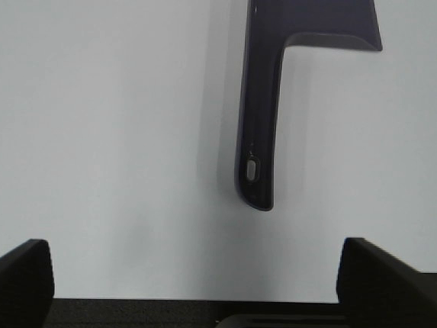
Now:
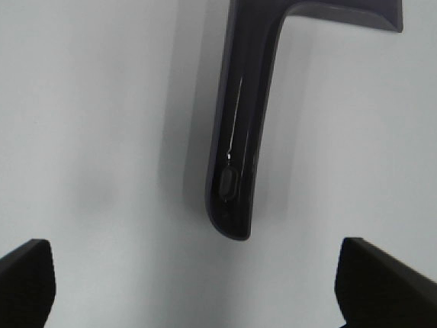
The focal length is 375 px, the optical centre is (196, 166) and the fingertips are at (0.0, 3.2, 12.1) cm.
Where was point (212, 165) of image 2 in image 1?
[238, 158]
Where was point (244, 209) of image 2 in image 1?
[267, 187]
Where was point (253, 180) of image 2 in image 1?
[272, 167]
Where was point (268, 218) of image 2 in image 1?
[288, 200]
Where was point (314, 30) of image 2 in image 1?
[311, 56]
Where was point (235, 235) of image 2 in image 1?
[261, 207]
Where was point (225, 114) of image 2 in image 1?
[245, 121]
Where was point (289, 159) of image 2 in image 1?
[301, 155]
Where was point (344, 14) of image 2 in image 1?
[331, 38]
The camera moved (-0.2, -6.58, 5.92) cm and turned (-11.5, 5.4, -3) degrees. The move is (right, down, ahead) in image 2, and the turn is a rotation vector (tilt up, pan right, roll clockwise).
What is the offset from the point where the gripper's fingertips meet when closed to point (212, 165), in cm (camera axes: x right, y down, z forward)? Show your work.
Match in image 1: (238, 158)
Lens distortion: small
Without the rotation = (238, 158) rotated by (11.5, -5.4, 3) degrees = (205, 83)
Parallax in y = 83 - 165 = -82 px
Pixels from centre = 83 - 166 = -83 px
Depth = (focal length * move down - pixels from centre * move ahead) / parallax = (375 * (-6.58) - (-83) * 5.92) / (-82) = (-2467.5 - (-491.36)) / (-82) = -1976.14 / (-82) = 24.1 cm
Right of the camera = (x - centre x) * depth / focal length = (212 - 196) * 24.1 / 375 = 1.0 cm
Down from the camera = (y - centre y) * depth / focal length = (165 - 166) * 24.1 / 375 = -0.1 cm
Offset = (right, down, depth) - fingertips = (1.0, -0.1, 24.1) - (0.0, 3.2, 12.1) = (1.0, -3.3, 12.0) cm
Would the fingertips close on that exact spot? no
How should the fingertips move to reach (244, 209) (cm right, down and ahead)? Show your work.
Match in image 1: (267, 187)
Lens distortion: small
Without the rotation = (267, 187) rotated by (11.5, -5.4, 3) degrees = (232, 114)
Parallax in y = 114 - 209 = -95 px
Pixels from centre = 114 - 166 = -52 px
Depth = (focal length * move down - pixels from centre * move ahead) / parallax = (375 * (-6.58) - (-52) * 5.92) / (-95) = (-2467.5 - (-307.84)) / (-95) = -2159.66 / (-95) = 22.7 cm
Right of the camera = (x - centre x) * depth / focal length = (244 - 196) * 22.7 / 375 = 2.9 cm
Down from the camera = (y - centre y) * depth / focal length = (209 - 166) * 22.7 / 375 = 2.6 cm
Offset = (right, down, depth) - fingertips = (2.9, 2.6, 22.7) - (0.0, 3.2, 12.1) = (2.9, -0.6, 10.6) cm
Would the fingertips close on that exact spot? no
